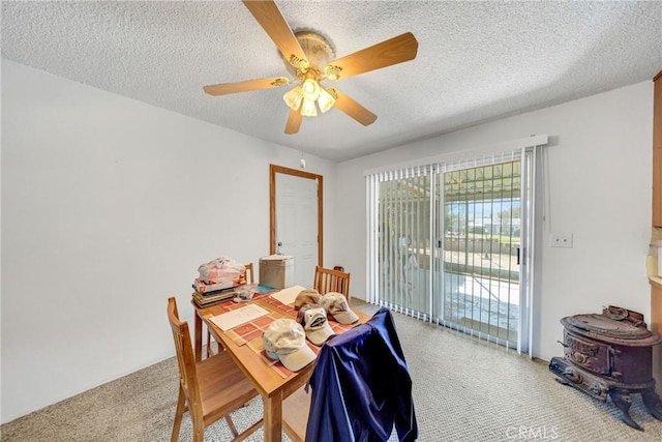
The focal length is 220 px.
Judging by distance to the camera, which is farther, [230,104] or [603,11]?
[230,104]

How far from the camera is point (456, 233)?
2520 millimetres

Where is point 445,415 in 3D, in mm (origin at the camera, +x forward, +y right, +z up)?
(1484, 774, -1317)

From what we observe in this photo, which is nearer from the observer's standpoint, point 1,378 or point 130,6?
point 130,6

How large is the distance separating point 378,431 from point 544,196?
2.43m

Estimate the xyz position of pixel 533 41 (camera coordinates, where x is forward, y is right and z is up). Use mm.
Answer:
(1284, 1185, 1049)

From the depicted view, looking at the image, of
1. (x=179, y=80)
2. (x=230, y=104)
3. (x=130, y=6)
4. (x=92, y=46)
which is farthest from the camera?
(x=230, y=104)

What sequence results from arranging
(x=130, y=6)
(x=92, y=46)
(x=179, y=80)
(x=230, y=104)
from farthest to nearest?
(x=230, y=104) > (x=179, y=80) > (x=92, y=46) > (x=130, y=6)

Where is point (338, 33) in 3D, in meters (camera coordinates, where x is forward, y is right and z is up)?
(1.24, 0.04, 1.06)

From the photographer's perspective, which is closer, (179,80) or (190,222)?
(179,80)

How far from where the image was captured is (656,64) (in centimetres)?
146

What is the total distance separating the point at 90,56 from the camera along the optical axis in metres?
1.44

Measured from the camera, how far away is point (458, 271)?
8.29 ft

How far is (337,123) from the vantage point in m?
2.41

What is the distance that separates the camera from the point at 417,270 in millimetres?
2883

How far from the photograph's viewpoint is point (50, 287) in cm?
159

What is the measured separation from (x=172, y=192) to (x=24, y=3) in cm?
133

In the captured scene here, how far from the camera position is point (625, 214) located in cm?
172

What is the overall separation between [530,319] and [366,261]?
1.92 metres

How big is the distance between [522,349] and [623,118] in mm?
2142

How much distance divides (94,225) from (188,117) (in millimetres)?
1277

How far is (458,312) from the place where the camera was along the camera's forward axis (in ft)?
8.36

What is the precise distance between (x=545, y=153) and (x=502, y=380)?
2.02 meters
